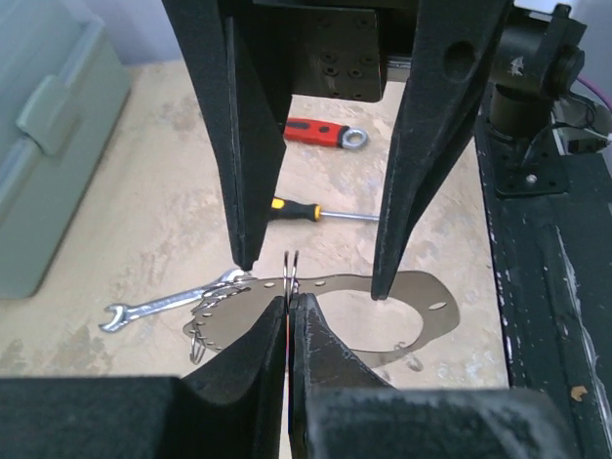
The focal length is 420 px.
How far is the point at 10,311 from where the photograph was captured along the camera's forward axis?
0.508 meters

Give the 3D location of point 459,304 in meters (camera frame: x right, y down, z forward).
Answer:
(0.144, 0.070, 0.389)

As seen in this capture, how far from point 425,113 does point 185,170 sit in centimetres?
50.5

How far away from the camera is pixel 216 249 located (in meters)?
0.488

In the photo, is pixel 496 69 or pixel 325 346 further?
pixel 496 69

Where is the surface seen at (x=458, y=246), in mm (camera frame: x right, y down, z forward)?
(155, 17, 422)

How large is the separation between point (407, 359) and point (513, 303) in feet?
0.363

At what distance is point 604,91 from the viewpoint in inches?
18.88

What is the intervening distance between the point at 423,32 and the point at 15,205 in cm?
51.5

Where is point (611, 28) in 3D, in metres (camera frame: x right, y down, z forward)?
(0.401, -0.263, 0.534)

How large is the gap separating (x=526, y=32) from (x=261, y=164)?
0.332 meters

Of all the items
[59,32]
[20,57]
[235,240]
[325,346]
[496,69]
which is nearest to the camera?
[325,346]

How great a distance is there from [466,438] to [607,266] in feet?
1.404

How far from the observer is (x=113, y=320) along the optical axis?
46.3cm

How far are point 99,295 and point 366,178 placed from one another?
1.118ft

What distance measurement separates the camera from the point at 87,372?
438 millimetres

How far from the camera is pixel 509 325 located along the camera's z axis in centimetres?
36.7

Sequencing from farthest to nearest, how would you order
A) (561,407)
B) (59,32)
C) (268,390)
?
(59,32) > (561,407) > (268,390)

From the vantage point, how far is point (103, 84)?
630mm

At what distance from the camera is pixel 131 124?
0.661m

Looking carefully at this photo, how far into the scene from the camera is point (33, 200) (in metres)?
0.500

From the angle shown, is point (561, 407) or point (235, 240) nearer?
point (235, 240)

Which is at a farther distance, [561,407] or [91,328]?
[91,328]
